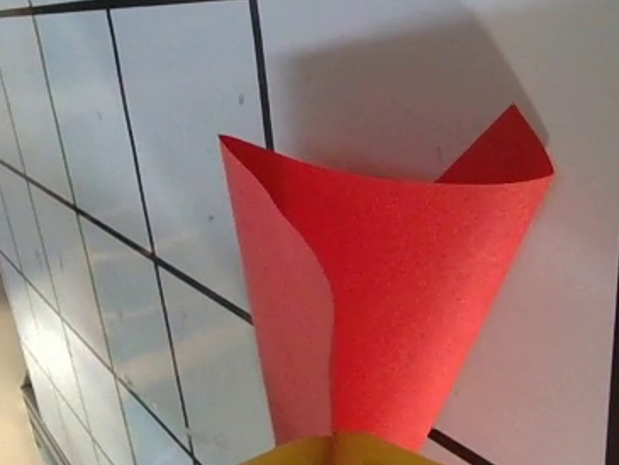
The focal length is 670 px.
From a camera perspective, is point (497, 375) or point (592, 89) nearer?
point (592, 89)

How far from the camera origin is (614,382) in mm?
110

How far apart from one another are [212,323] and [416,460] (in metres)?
0.170

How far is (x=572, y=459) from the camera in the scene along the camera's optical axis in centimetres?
12.2

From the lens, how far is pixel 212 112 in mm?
197

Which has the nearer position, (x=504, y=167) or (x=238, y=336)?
(x=504, y=167)

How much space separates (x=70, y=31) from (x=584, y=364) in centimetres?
24.8

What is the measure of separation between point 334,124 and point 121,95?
0.131 meters

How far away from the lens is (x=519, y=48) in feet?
0.348

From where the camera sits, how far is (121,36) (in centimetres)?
23.8

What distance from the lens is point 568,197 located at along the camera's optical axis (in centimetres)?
10.7

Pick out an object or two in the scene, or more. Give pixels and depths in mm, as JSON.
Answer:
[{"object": "paper", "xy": [395, 296], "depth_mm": 118}]

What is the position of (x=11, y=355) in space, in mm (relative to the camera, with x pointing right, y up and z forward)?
(-331, -137, 746)

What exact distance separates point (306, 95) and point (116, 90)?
0.411 ft

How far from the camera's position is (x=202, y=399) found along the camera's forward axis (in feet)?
0.911

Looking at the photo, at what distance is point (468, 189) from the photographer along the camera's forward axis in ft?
0.355

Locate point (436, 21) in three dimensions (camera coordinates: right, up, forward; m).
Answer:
(0.023, 0.038, 0.119)

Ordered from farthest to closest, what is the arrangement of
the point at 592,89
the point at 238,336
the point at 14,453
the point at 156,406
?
the point at 14,453 → the point at 156,406 → the point at 238,336 → the point at 592,89
